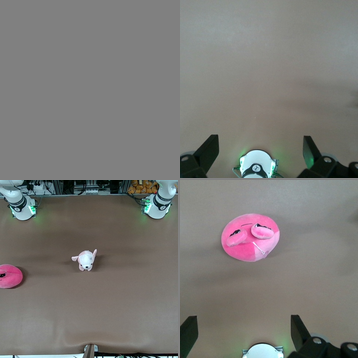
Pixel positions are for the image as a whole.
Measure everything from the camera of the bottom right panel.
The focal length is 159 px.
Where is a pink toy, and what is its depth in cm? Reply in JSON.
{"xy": [250, 236], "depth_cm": 44.0}
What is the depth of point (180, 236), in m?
0.597
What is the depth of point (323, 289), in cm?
63.2
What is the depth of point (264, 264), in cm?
61.4
